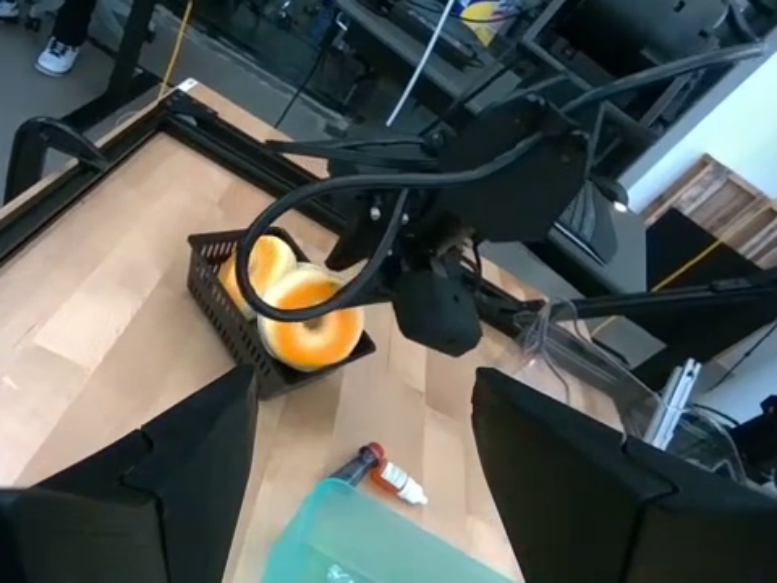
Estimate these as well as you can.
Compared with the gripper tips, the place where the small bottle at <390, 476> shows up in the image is lower.
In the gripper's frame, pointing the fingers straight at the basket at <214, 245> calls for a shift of 10 cm to the left and 6 cm down.
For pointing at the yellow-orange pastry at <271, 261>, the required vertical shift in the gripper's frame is down.
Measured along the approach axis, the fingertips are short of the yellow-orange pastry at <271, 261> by 29 cm.
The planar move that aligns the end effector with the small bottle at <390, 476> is 5 cm to the right and 23 cm down.
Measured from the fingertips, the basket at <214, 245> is 36 cm away.
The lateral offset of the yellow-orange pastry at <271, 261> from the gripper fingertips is 4 cm to the left.
